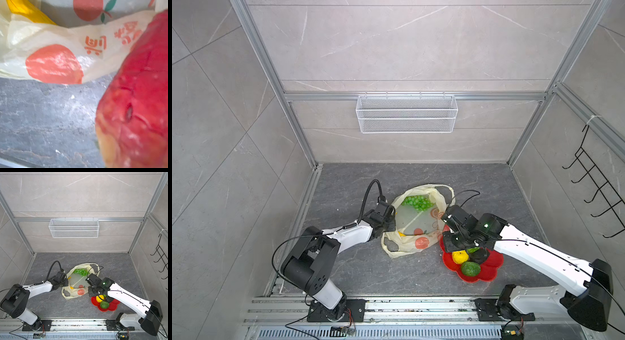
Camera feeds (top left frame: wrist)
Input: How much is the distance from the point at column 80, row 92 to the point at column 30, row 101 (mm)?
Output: 85
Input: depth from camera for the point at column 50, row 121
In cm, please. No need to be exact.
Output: 28
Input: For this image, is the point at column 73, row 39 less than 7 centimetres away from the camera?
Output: No
